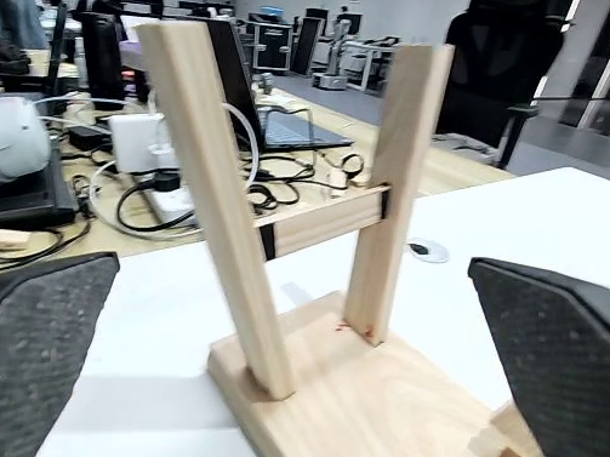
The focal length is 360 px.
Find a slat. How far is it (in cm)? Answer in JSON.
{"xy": [181, 66], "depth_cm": 14.7}
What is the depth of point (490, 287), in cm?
8.7
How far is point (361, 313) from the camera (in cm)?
29.2
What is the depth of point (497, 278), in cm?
8.4
